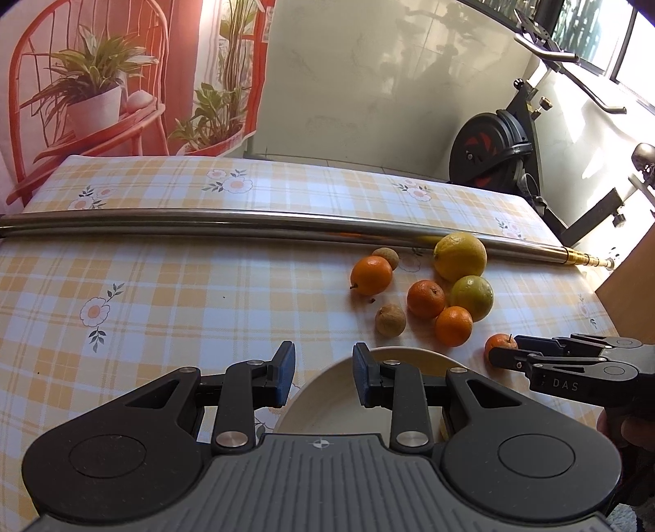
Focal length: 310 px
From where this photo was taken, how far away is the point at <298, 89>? Roughly 113.2cm from the viewpoint.
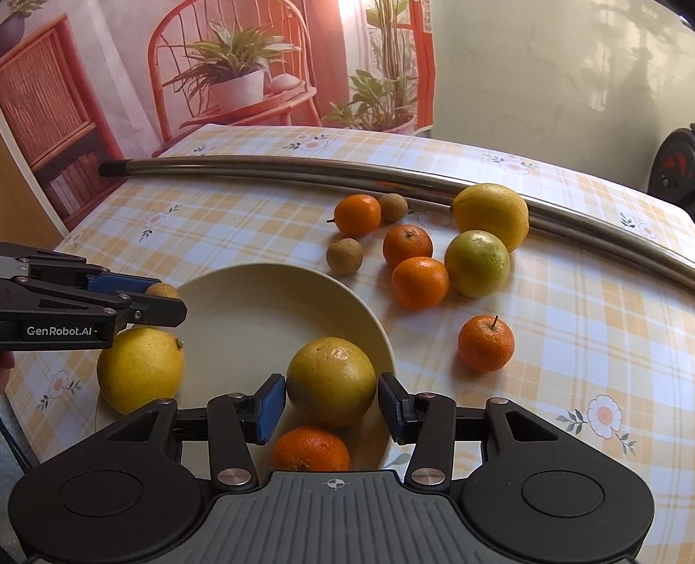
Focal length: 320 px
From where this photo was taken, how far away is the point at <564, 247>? Roughly 25.4cm from the viewpoint.
